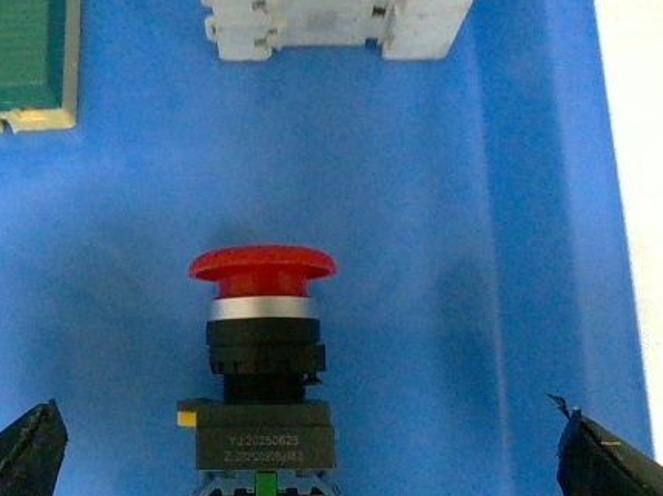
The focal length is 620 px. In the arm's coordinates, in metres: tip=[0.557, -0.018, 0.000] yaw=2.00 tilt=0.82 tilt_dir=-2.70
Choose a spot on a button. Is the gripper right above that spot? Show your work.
Button: pixel (261, 432)
Where the gripper would land: (284, 425)
Error right in the image ≈ -0.005 m
Error up in the image ≈ -0.001 m
Image right, in the arm's axes = (cos(yaw), sin(yaw)) = (cos(2.00), sin(2.00)) = (-0.416, 0.909)
Image up, in the arm's axes = (-sin(yaw), cos(yaw)) = (-0.909, -0.416)
Move = error right * image right + error up * image up = -0.005 * (-0.416, 0.909) + (-0.001) * (-0.909, -0.416) = (0.003, -0.004) m
Target = tip + move = (0.557, -0.018) + (0.003, -0.004) = (0.560, -0.022) m
Length of the move = sqrt(0.003^2 + (-0.004)^2) = 0.005 m
Lined up (within 0.02 m)? 0.005 < 0.02, so yes
